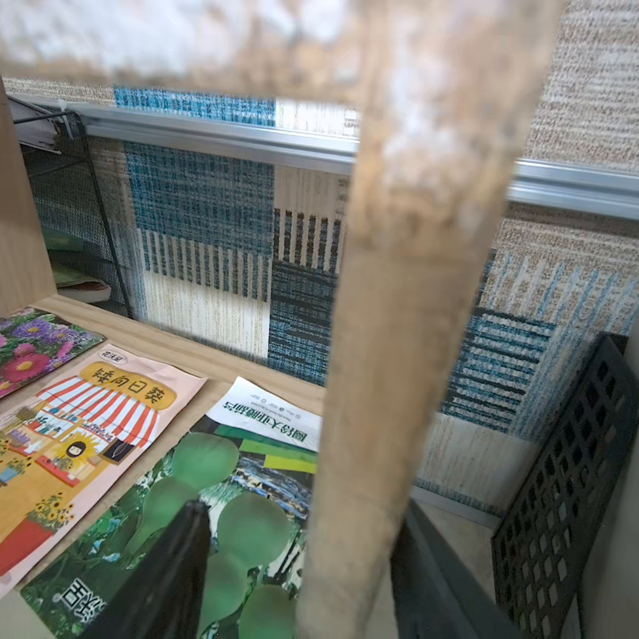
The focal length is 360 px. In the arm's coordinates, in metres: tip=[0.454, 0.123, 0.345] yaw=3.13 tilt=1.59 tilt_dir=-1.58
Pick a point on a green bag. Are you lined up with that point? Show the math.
Green bag: at (246, 532)
Spot straight below the gripper: below the picture
Gap right in the picture ≈ -0.021 m
Gap up in the picture ≈ 0.069 m
Picture right, in the arm's axes = (cos(yaw), sin(yaw)) = (cos(3.13), sin(3.13)) = (-1.000, 0.012)
Picture up, in the arm's axes = (-sin(yaw), cos(yaw)) = (-0.012, -1.000)
Move = gap right · picture right + gap up · picture up = -0.021 · (-1.000, 0.012) + 0.069 · (-0.012, -1.000) = (0.020, -0.069) m
Goal = tip + move = (0.454, 0.123) + (0.020, -0.069) = (0.474, 0.054) m
Distance to move = √(0.020² + (-0.069)²) = 0.072 m
Lined up (within 0.02 m)? 0.072 ≥ 0.02, so no
